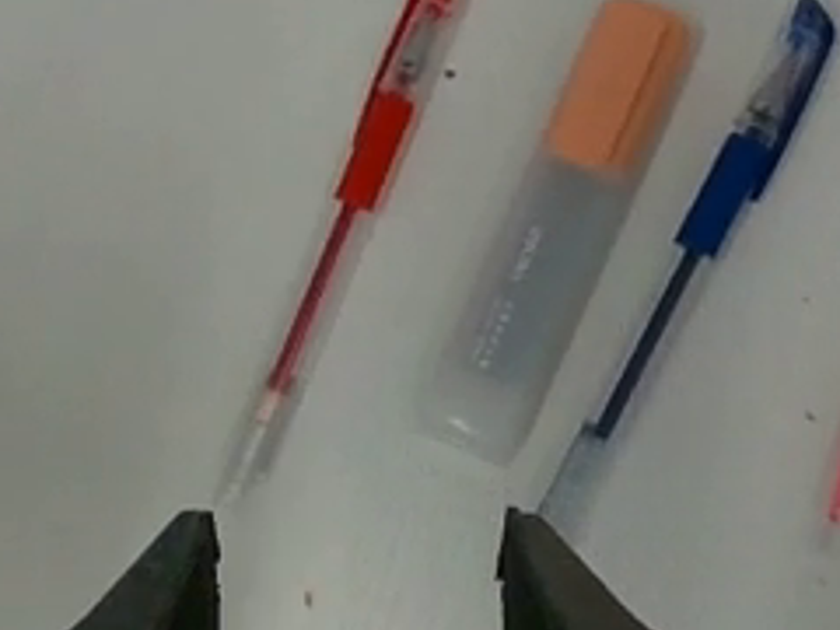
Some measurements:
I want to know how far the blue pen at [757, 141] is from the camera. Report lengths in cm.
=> 32.1 centimeters.
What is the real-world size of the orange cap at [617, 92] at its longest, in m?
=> 0.042 meters.
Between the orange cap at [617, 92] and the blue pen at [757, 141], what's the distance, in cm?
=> 3.5 centimeters.
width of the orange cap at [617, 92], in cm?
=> 2.4 centimeters.
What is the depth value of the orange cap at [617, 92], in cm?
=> 32.2 centimeters.
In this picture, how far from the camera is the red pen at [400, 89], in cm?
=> 35.1 centimeters.
